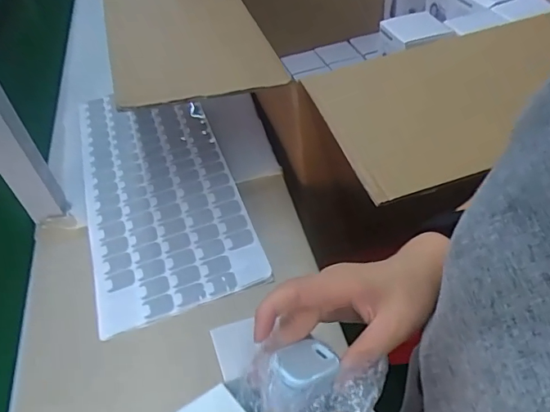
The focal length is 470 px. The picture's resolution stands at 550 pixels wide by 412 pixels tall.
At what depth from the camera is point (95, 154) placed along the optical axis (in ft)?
2.354

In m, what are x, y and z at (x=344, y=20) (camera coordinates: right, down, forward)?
(0.156, -0.415, 1.043)

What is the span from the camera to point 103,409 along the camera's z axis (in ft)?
1.579

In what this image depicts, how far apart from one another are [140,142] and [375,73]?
372 millimetres

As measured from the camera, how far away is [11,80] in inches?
67.78

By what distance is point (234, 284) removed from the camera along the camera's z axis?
1.741 feet

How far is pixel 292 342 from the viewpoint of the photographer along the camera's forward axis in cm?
28.0

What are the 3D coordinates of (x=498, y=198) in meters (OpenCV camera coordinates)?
(0.096, -0.003, 0.200)

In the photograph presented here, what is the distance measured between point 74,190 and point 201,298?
27.9cm

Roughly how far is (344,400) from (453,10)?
2.116ft

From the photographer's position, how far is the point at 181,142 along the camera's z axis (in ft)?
2.366

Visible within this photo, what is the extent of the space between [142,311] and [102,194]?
0.206 meters

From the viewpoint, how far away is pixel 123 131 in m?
0.745

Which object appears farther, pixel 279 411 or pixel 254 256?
pixel 254 256

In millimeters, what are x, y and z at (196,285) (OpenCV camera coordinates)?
(-90, 92, 537)

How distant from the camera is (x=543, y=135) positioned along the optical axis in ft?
0.645

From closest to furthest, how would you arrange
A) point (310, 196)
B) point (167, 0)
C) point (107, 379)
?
point (107, 379)
point (310, 196)
point (167, 0)

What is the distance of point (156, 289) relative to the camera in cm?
53.7

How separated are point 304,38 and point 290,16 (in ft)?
0.330

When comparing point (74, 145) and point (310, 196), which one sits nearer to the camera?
point (310, 196)

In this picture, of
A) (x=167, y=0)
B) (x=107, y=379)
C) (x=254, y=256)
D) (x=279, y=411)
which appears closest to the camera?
(x=279, y=411)

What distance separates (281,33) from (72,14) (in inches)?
34.35

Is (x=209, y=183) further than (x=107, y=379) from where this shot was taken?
Yes
